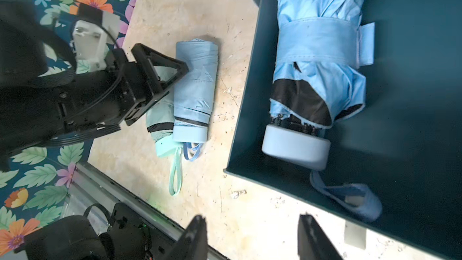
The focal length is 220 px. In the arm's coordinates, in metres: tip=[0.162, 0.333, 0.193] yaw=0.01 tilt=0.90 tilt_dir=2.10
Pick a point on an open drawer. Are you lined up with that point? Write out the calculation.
Open drawer: at (448, 63)
Spot straight below the gripper: (332, 193)
Error right in the image ≈ 0.098 m
Error up in the image ≈ 0.085 m
Image right, in the arm's axes = (cos(yaw), sin(yaw)) = (cos(0.01), sin(0.01)) = (1.000, 0.010)
Image up, in the arm's axes = (-sin(yaw), cos(yaw)) = (-0.010, 1.000)
Move = error right × image right + error up × image up = 0.098 × (1.000, 0.010) + 0.085 × (-0.010, 1.000) = (0.097, 0.086) m
Goal = tip + move = (0.162, 0.333) + (0.097, 0.086) = (0.259, 0.419) m
Length of the move = √(0.097² + 0.086²) = 0.130 m
Lined up (within 0.02 m)? 0.130 ≥ 0.02, so no
